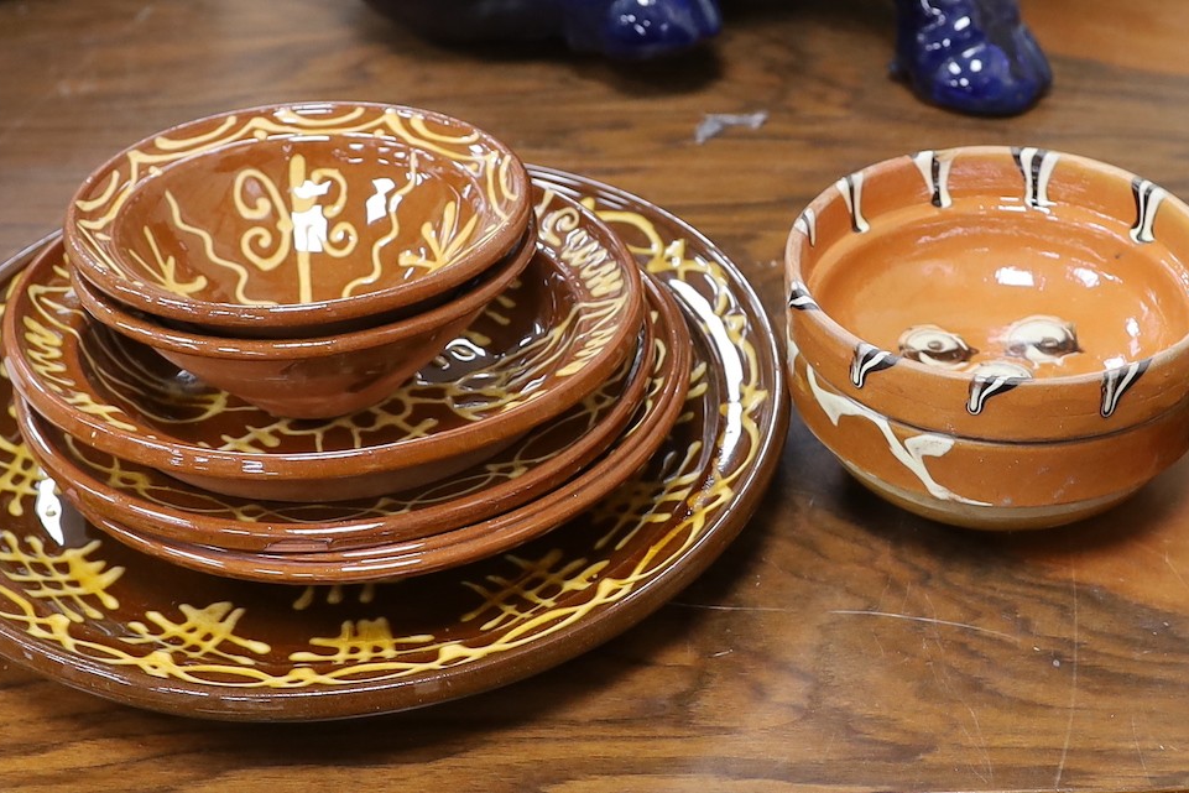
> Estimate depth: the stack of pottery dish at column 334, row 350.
85.2 cm or so.
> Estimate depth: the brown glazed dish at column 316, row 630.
87.1 cm or so.
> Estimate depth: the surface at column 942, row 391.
85.9 cm or so.
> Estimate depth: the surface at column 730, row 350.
100.2 cm or so.
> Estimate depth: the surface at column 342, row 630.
87.1 cm or so.
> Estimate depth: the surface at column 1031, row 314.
99.2 cm or so.
